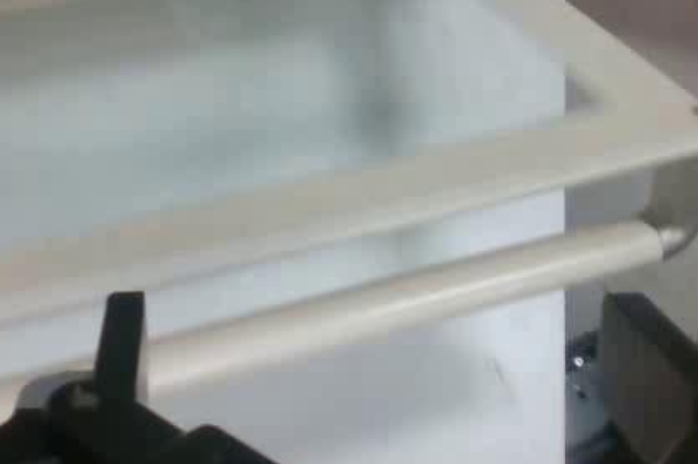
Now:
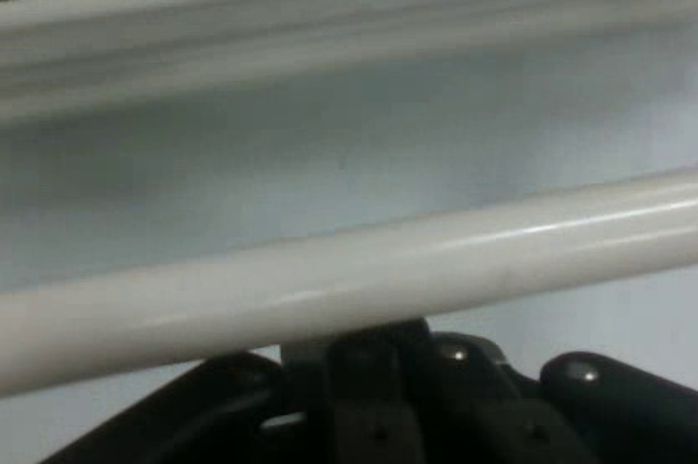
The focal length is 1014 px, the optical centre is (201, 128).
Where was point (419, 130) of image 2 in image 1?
[260, 5]
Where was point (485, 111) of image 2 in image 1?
out of view
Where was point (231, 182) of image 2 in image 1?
[120, 47]
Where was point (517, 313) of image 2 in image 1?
[329, 130]
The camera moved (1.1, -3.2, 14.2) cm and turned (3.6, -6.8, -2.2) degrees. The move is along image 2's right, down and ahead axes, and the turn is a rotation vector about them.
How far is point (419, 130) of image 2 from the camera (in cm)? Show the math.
In image 1: (260, 5)
Lens distortion: small
With the camera's turn undone = (260, 5) rotated by (-3.6, 6.8, 2.2) degrees = (385, 73)
Shift in y = 73 - 130 = -57 px
Pixels from centre = 73 - 128 = -55 px
Depth = (focal length × move down - pixels from centre × move ahead) / shift = (1014 × (-3.2) - (-55) × 14.2) / (-57) = (-3244.8 - (-781)) / (-57) = -2463.8 / (-57) = 43.2 cm
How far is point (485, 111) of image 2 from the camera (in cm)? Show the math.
In image 1: out of view, so can't triangulate
Estimated depth ≈ 44.5 cm
